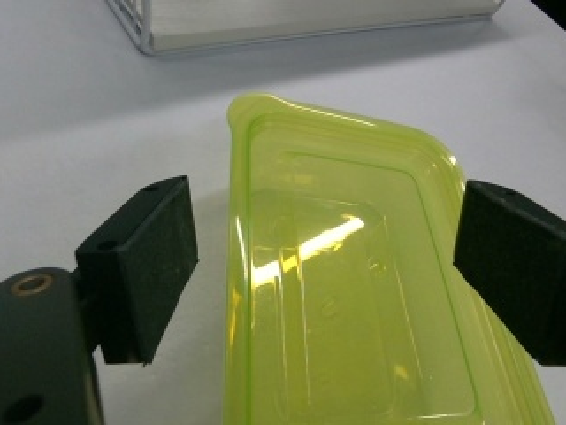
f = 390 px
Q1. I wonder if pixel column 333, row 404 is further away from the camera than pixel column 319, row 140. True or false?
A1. false

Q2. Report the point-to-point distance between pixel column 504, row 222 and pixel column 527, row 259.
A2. The 3D distance between pixel column 504, row 222 and pixel column 527, row 259 comes to 0.4 inches.

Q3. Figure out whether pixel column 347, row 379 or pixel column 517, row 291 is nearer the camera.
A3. Of the two, pixel column 517, row 291 and pixel column 347, row 379, the one nearest the camera is pixel column 517, row 291.

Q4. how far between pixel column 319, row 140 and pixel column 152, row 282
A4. Measured in 3D, the distance from pixel column 319, row 140 to pixel column 152, row 282 is 6.3 inches.

